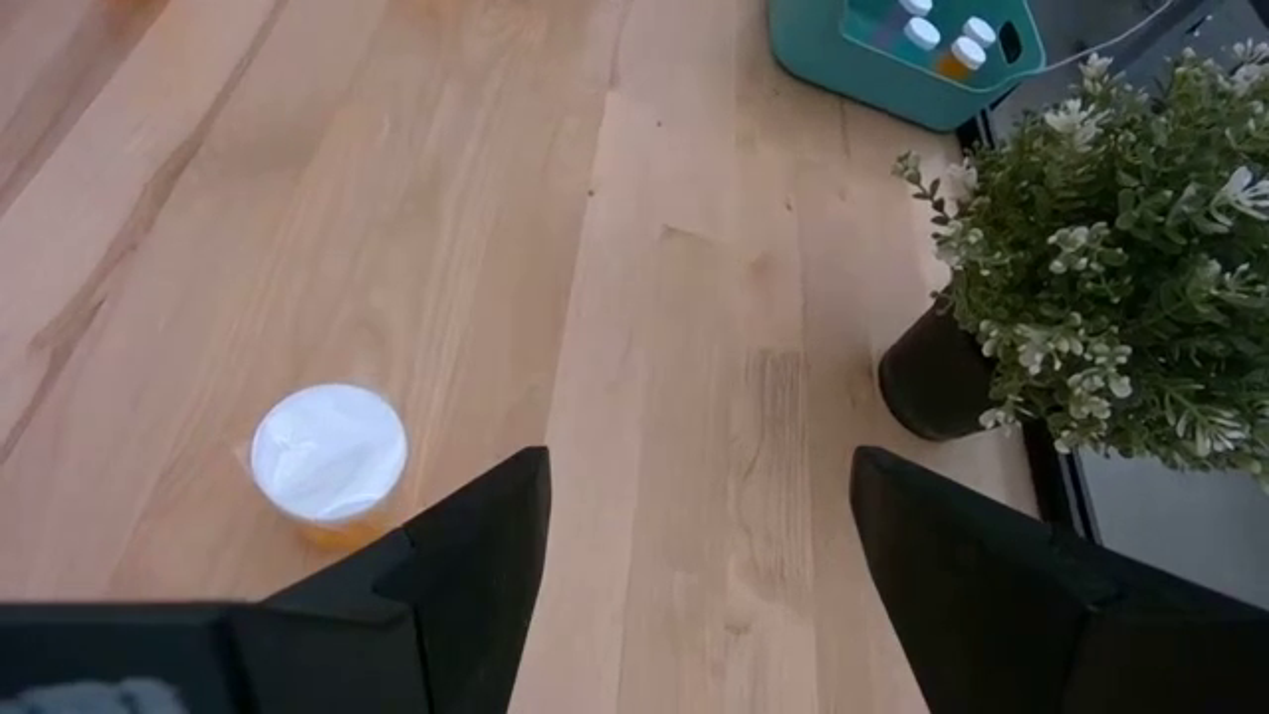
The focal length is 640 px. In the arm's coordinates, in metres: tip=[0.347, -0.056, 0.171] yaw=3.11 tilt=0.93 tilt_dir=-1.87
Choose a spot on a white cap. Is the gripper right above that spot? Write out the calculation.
White cap: at (328, 445)
Going straight down, the gripper lands at: (517, 621)
Offset right in the image ≈ -0.075 m
Offset up in the image ≈ 0.039 m
Image right, in the arm's axes = (cos(yaw), sin(yaw)) = (cos(3.11), sin(3.11)) = (-1.000, 0.032)
Image up, in the arm's axes = (-sin(yaw), cos(yaw)) = (-0.032, -1.000)
Move = offset right × image right + offset up × image up = -0.075 × (-1.000, 0.032) + 0.039 × (-0.032, -1.000) = (0.074, -0.041) m
New position = tip + move = (0.347, -0.056) + (0.074, -0.041) = (0.421, -0.097) m
Distance to move = √(0.074² + (-0.041)²) = 0.085 m
Lined up (within 0.02 m)? 0.085 ≥ 0.02, so no
